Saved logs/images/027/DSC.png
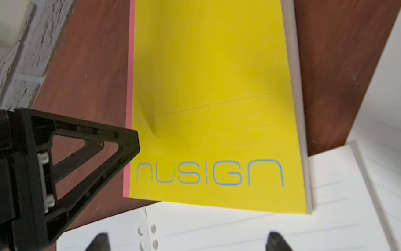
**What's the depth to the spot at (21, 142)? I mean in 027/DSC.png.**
16.3 centimetres

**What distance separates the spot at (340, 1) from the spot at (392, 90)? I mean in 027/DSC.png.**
4.8 centimetres

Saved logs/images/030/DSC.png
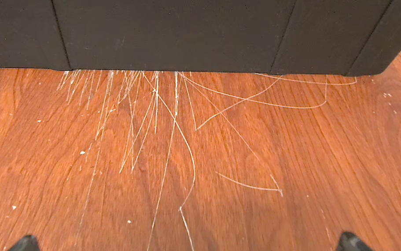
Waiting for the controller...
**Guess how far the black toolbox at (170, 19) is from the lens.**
20.6 centimetres

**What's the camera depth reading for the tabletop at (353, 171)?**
21.4 centimetres

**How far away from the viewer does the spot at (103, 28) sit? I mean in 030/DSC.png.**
20.9 centimetres

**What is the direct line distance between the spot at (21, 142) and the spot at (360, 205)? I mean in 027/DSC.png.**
17.2 centimetres

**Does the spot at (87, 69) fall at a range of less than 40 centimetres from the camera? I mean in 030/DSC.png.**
yes

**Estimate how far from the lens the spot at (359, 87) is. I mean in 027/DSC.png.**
13.9 centimetres

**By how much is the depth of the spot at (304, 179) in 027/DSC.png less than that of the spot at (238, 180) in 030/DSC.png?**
5.0 centimetres

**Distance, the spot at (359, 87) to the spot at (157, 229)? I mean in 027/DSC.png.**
15.8 centimetres

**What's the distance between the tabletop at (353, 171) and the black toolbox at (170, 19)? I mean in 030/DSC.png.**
16.3 centimetres

